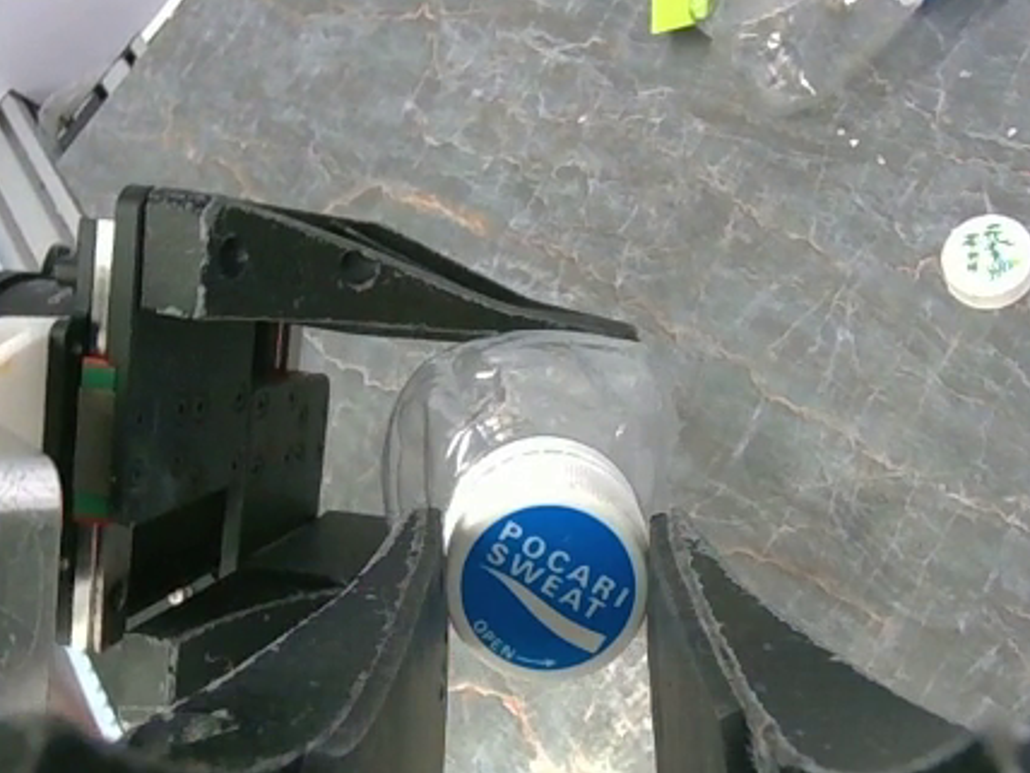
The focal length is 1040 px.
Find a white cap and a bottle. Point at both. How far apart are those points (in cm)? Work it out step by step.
White cap: pixel (545, 526), depth ≈ 13.7 cm
Bottle: pixel (559, 453), depth ≈ 14.7 cm
Offset across the image ≈ 0.9 cm
Depth offset = 14.7 - 13.7 = 1.0 cm
Total distance = √(offset across the image² + depth offset²) = √(0.9² + 1.0²) = 1.3 cm
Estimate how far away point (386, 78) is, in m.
0.516
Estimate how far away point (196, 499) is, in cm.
22.0
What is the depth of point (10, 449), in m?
0.142
